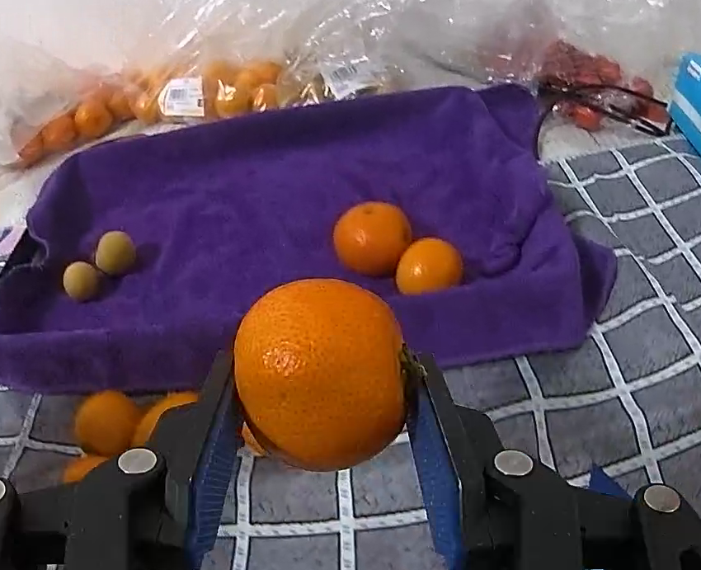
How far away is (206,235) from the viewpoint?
318 mm

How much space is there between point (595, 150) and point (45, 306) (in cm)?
39.5

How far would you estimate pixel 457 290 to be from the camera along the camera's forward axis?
21.6cm

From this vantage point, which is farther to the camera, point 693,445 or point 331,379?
point 693,445

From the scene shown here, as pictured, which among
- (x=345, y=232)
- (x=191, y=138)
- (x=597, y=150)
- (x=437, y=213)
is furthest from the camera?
(x=191, y=138)

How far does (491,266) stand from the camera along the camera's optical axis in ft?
0.861

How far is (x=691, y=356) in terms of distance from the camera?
0.196 metres

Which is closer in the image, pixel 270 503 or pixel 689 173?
pixel 270 503

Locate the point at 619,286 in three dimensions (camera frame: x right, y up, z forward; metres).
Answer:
(0.140, -0.003, 0.239)

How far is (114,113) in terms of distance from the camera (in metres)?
0.479

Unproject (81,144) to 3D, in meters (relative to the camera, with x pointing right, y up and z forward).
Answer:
(-0.282, 0.142, 0.463)

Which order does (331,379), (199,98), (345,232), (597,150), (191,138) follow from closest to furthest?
(331,379), (345,232), (597,150), (191,138), (199,98)

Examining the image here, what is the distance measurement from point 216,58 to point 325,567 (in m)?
0.426

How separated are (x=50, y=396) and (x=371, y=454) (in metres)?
0.219

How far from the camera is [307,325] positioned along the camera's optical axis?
0.100 metres

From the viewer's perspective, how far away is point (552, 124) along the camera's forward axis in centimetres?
36.8

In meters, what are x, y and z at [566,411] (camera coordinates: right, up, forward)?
(0.094, -0.056, 0.202)

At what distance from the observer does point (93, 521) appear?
0.062m

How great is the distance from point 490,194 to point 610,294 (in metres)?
0.095

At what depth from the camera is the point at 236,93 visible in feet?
1.366

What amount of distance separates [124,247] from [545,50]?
1.141ft

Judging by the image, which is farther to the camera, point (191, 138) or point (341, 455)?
point (191, 138)
